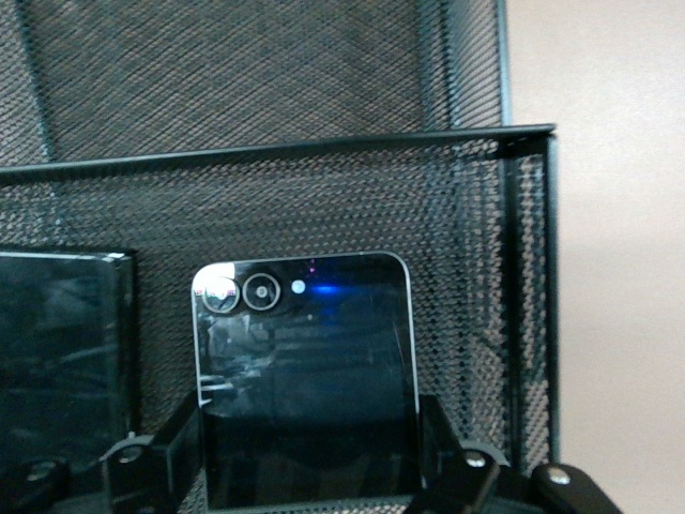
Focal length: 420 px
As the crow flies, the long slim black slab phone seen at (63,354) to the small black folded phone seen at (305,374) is 3 in.
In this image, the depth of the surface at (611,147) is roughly 11 in.
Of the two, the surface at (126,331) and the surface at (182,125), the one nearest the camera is the surface at (126,331).
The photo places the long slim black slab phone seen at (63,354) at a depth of 5 in.
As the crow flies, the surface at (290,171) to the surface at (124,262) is 6 in.
